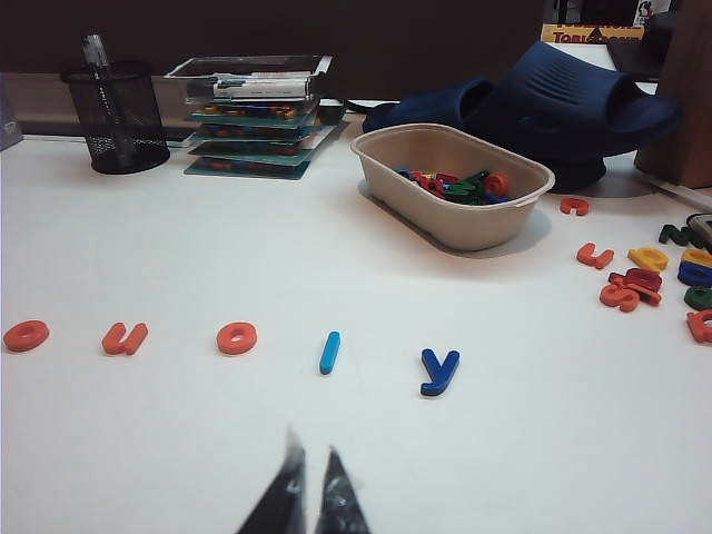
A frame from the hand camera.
**Pulling the hooked letter to centre it in the picture: is the leading edge its right or left side? Return JSON.**
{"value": "right"}

**Would sliding the light-blue bar leftward in the image start closing the horizontal gap to the hooked letter? Return JSON.**
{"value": "yes"}

